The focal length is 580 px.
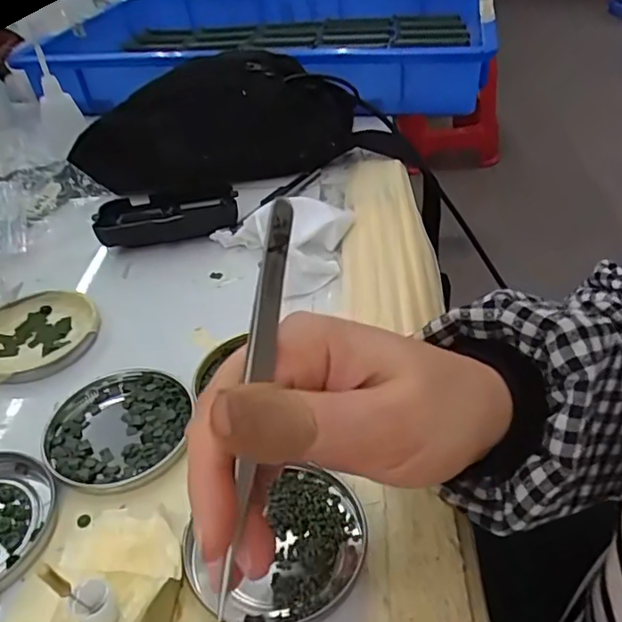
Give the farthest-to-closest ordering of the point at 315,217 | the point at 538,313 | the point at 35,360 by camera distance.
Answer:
the point at 315,217
the point at 35,360
the point at 538,313

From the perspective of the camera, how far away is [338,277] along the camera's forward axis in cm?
41.6

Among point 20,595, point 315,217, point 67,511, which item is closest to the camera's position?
point 20,595

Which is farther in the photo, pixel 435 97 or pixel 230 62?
pixel 435 97

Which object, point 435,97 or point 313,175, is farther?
point 435,97

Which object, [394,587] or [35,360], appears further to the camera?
[35,360]

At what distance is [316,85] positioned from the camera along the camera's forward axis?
537 millimetres

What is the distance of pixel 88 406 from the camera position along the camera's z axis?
13.24 inches

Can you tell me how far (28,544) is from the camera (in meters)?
0.269

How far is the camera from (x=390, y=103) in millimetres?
605

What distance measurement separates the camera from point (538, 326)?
224mm

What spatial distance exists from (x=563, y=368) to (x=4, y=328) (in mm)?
353

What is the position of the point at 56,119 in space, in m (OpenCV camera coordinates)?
(-0.260, -0.196, 0.597)

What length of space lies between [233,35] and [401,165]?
462 mm

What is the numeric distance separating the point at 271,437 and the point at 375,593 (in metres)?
0.122

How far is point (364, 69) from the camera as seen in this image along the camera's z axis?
0.581m

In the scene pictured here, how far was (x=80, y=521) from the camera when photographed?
27.9 cm

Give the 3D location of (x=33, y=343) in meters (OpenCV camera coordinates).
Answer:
(-0.182, 0.021, 0.383)

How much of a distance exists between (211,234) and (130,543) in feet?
0.904

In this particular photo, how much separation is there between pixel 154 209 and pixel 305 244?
0.139 m

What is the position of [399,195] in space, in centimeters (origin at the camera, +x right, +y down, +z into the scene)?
(7.3, -9.6, 48.3)

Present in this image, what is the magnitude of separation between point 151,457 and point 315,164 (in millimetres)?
327

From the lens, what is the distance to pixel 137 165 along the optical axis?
540 mm
